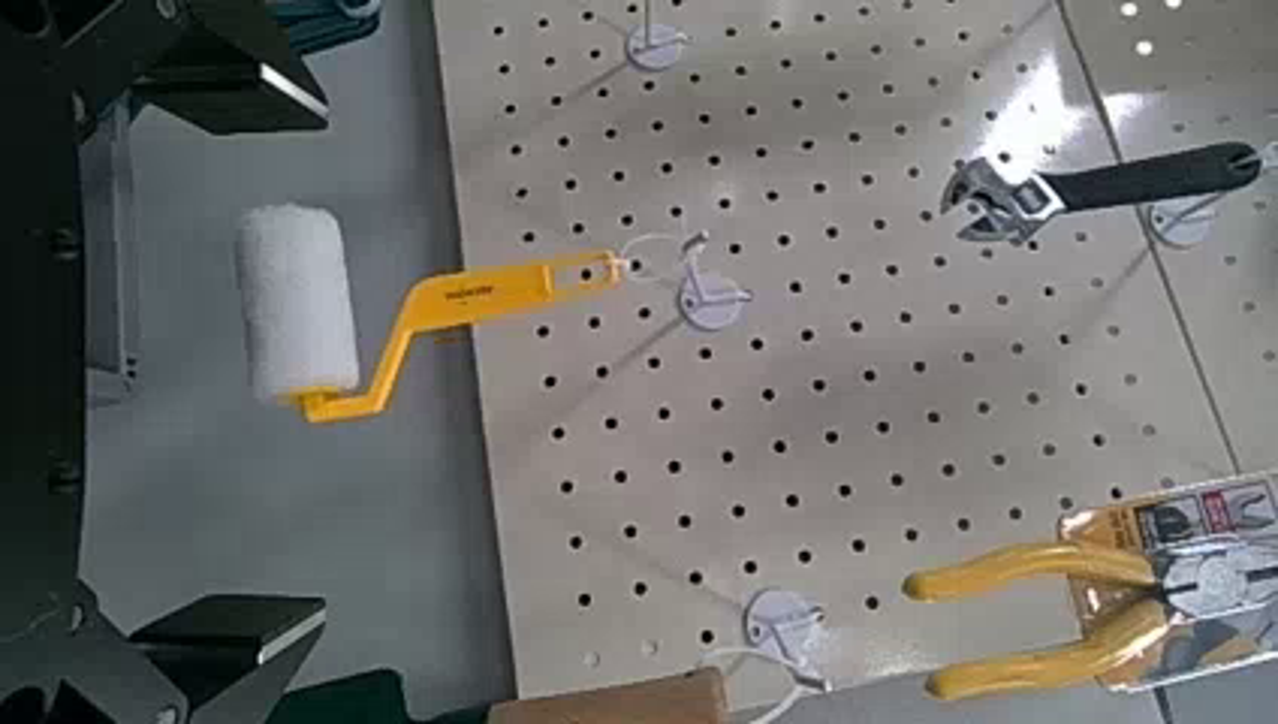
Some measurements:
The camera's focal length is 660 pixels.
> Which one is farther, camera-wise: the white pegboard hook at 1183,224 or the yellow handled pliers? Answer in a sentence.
Seen from the camera, of the white pegboard hook at 1183,224 and the yellow handled pliers the further one is the white pegboard hook.
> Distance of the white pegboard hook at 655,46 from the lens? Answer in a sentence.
The depth at the white pegboard hook at 655,46 is 409 mm.
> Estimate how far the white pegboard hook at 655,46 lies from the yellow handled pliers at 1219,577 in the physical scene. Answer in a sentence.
The distance separating the yellow handled pliers at 1219,577 and the white pegboard hook at 655,46 is roughly 394 mm.
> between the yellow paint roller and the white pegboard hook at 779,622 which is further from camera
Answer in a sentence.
Of the yellow paint roller and the white pegboard hook at 779,622, the one farther from the camera is the white pegboard hook.
